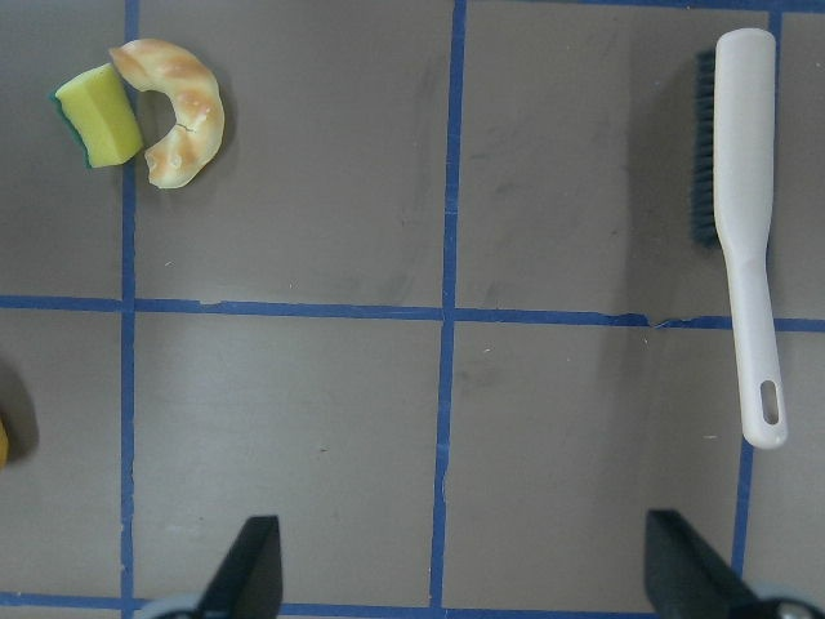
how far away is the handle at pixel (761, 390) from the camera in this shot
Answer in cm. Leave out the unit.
38.2
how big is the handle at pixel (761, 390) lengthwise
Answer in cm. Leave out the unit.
12.2
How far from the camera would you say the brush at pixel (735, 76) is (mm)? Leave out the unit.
393
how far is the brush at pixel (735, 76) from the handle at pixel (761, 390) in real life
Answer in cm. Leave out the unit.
20.6
